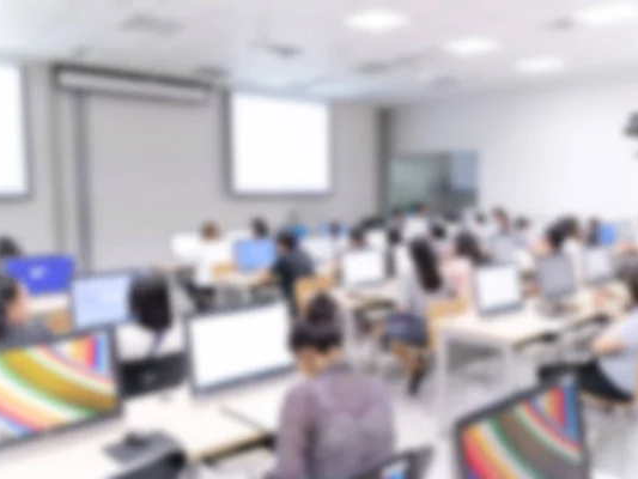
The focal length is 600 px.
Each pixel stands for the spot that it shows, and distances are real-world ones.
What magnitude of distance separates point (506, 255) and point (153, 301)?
4.96 metres

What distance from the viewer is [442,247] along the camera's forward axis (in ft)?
23.0

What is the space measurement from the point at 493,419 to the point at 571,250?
561 centimetres

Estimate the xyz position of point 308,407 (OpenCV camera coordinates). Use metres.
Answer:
(-0.03, 0.53, 1.89)

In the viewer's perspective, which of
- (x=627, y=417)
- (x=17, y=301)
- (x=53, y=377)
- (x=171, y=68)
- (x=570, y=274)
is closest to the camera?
(x=53, y=377)

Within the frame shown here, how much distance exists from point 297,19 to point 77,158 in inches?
157

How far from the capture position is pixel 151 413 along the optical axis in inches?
96.4

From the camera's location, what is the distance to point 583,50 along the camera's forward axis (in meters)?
7.38

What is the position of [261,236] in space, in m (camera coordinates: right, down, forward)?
(-0.72, -0.04, 7.49)

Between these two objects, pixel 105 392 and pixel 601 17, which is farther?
pixel 601 17

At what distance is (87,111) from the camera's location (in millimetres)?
8243

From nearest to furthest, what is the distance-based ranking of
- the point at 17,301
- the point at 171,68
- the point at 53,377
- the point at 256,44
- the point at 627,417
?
the point at 53,377, the point at 17,301, the point at 627,417, the point at 256,44, the point at 171,68

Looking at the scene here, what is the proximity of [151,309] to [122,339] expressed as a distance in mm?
200

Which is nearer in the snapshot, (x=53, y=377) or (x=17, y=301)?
(x=53, y=377)

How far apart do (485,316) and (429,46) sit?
12.9 feet

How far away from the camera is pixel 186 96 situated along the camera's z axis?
8.98 metres

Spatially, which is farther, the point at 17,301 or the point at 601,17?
the point at 601,17

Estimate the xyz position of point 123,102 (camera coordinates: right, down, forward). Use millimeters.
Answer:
(-2762, -1941, 8533)

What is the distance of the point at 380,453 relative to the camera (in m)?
1.96

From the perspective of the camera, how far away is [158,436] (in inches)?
84.1

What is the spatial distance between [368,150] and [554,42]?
18.1ft

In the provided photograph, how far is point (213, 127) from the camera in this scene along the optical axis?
9.58 meters

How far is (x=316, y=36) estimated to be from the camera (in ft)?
21.3
